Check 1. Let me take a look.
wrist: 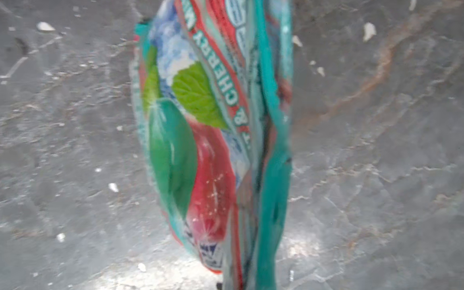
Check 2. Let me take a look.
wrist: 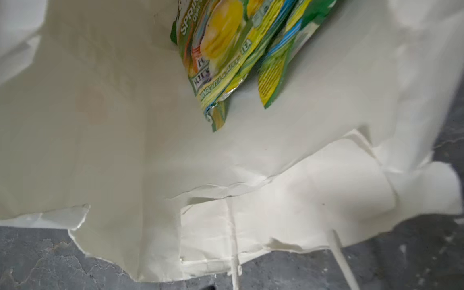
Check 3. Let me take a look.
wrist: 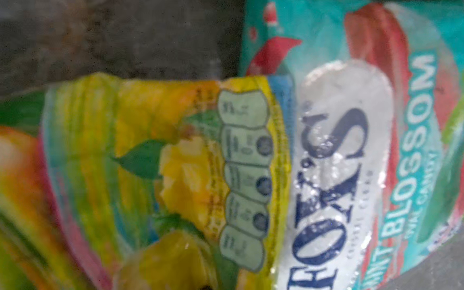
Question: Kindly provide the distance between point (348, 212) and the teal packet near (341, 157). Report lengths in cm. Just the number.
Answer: 2.1

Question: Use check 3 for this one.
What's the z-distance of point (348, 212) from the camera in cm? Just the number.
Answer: 8.7

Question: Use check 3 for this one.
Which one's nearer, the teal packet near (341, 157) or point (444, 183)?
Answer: teal packet near (341, 157)

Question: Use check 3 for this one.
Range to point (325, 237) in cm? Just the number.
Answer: 9.2

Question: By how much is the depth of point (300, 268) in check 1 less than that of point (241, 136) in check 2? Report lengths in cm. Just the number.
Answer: 3.4

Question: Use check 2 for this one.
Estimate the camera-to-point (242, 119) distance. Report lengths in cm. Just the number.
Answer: 22.8

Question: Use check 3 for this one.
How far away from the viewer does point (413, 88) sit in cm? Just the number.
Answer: 7.8

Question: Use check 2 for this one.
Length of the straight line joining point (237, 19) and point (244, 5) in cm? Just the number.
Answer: 1.0

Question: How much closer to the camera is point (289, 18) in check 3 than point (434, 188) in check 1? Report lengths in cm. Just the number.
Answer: 11.5

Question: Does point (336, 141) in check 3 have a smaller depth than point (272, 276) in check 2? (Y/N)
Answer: Y

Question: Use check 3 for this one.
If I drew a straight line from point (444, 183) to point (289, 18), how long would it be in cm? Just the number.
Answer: 9.0

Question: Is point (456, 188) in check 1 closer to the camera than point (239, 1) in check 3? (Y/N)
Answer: N

